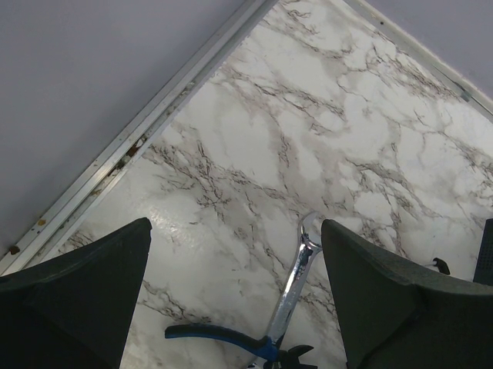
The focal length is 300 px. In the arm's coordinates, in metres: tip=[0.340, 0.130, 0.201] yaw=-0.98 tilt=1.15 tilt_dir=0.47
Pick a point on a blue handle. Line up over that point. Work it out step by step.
Blue handle: pixel (263, 347)
Spot straight below the gripper: (198, 249)
Offset right in the picture ≈ 0.067 m
Offset up in the picture ≈ -0.097 m
Picture right, in the arm's axes = (cos(yaw), sin(yaw)) = (cos(-0.98), sin(-0.98)) = (0.557, -0.830)
Picture up, in the arm's axes = (-sin(yaw), cos(yaw)) = (0.830, 0.557)
Move = offset right × picture right + offset up × picture up = 0.067 × (0.557, -0.830) + (-0.097) × (0.830, 0.557) = (-0.043, -0.110) m
New position = tip + move = (0.340, 0.130) + (-0.043, -0.110) = (0.297, 0.020) m
Length of the move = √((-0.043)² + (-0.110)²) = 0.118 m
Lined up to begin with (within 0.02 m)? 0.118 ≥ 0.02, so no
